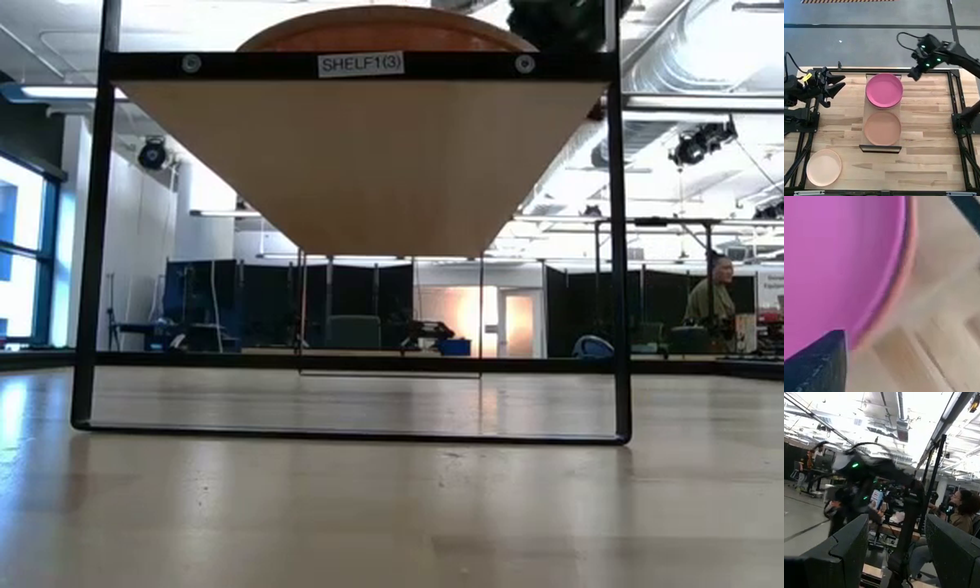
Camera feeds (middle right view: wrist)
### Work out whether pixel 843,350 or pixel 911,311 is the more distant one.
pixel 911,311

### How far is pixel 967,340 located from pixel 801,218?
about 20.8 centimetres

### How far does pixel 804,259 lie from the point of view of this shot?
about 23.8 centimetres

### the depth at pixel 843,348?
about 9.7 centimetres

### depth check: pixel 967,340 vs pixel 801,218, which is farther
pixel 967,340

